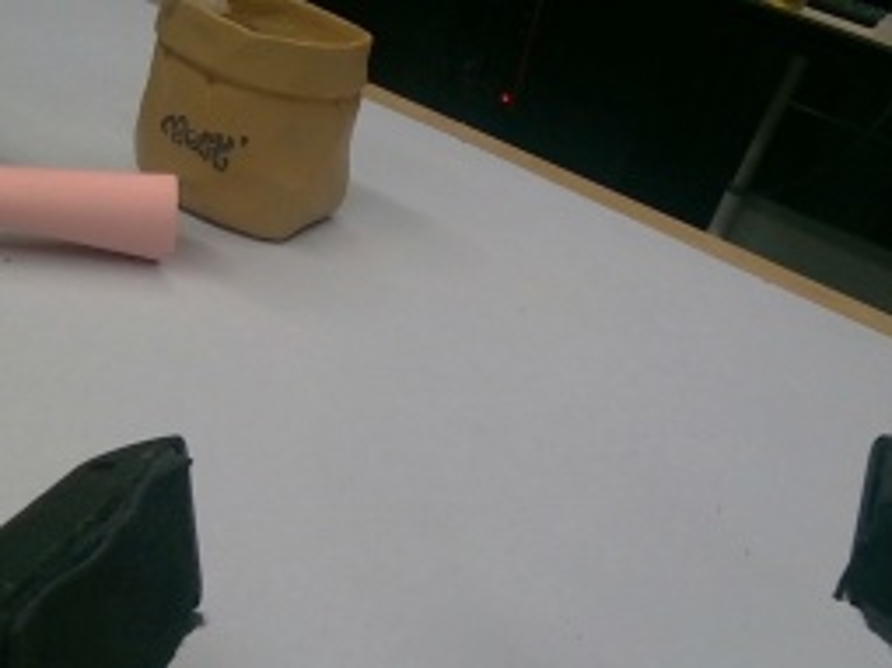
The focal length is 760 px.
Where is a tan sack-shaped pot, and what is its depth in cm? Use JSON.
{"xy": [257, 75], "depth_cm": 26.4}
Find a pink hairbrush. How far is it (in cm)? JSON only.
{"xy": [110, 211], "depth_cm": 25.0}
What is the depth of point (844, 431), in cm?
29.9
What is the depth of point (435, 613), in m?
0.177
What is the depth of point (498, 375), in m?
0.267
